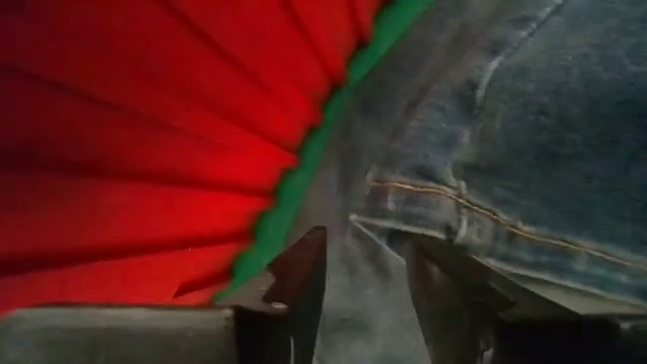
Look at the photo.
(1) How far off is pixel column 461, row 277 from whoever took this picture?
Solution: 2.7 inches
(2) Length of the straight line joining pixel column 528, row 295 and pixel column 562, row 336?
Solution: 0.9 inches
(3) Please tell me the depth of pixel column 528, row 295 as seen from the camera.
Solution: 2.5 inches
(4) Distance of pixel column 562, row 336 from the lens?
Solution: 1.6 inches
